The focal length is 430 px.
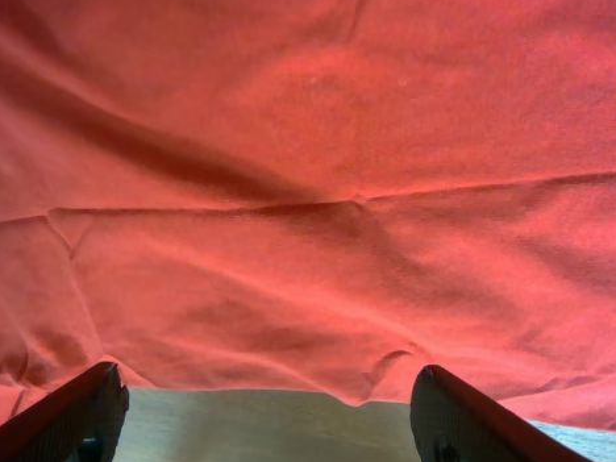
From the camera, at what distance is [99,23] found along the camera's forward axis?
182mm

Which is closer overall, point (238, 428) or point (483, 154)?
point (483, 154)

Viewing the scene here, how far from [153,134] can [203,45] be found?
47 mm

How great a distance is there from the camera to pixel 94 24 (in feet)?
0.599

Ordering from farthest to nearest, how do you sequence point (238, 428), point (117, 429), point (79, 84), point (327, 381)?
point (238, 428) > point (327, 381) > point (79, 84) > point (117, 429)

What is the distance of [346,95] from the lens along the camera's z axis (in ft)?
0.592

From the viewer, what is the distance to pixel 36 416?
63 millimetres

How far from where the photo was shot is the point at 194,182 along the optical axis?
0.200 m

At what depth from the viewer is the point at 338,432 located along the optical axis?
261 millimetres

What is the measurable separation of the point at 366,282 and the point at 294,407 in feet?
0.328

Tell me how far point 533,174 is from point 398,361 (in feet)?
0.369

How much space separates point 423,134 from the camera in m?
0.182

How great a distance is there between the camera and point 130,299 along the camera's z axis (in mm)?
240

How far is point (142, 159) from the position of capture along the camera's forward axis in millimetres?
198

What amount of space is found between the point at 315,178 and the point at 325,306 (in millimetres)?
69

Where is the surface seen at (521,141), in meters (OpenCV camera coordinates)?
(0.084, -0.035, 0.177)

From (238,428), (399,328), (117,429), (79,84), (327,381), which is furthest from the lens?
(238,428)

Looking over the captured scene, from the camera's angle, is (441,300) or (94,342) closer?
(441,300)

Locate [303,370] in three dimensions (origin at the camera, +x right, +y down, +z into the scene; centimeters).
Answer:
(-0.3, 7.9, 24.3)

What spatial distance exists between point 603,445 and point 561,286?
0.317 feet

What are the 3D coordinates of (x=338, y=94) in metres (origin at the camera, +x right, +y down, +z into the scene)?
(0.013, -0.057, 0.181)

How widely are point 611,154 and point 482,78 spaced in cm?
5.7

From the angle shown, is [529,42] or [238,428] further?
[238,428]
